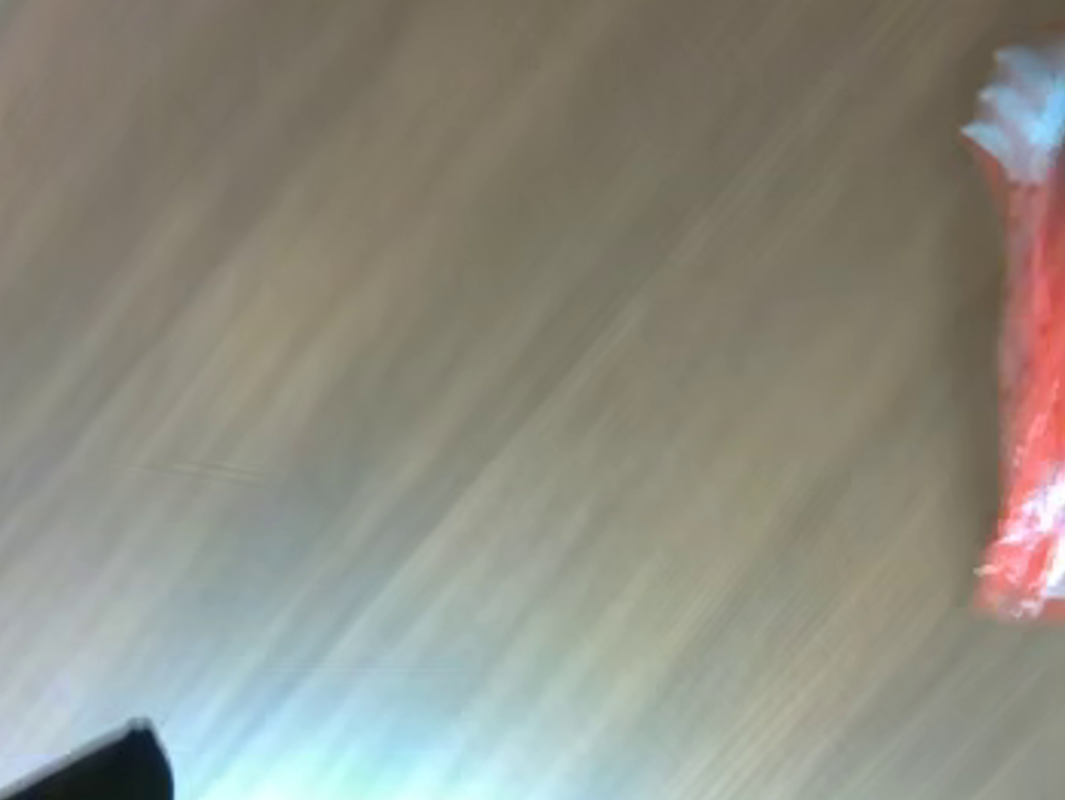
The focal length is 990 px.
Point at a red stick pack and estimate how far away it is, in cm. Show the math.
Pixel: (1054, 551)
Opposite edges: (1039, 51), (1054, 621)
Size in the image = √((1054 - 1039)² + (621 - 51)²) = 570 px
Real size ≈ 16.6 cm
Depth = focal length × real size / size in the image = 990 × 16.6 / 570 = 28.8 cm
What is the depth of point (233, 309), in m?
0.339
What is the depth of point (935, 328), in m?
0.292
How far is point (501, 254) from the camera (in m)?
0.320
